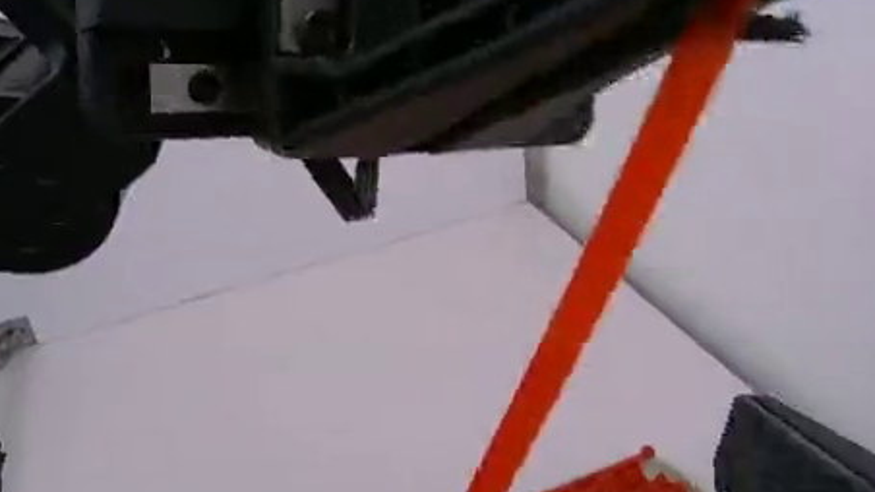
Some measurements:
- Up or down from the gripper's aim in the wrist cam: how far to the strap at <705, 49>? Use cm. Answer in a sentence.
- In the gripper's frame, the strap at <705, 49> sits relative to its pointing line, up or down, at 4.9 cm up.
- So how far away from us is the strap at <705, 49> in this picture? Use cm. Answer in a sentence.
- In camera coordinates, the strap at <705, 49> has a depth of 7.9 cm.
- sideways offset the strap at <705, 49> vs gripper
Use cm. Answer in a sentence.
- Relative to the jaws, the side-to-side position of the strap at <705, 49> is 3.6 cm to the right.
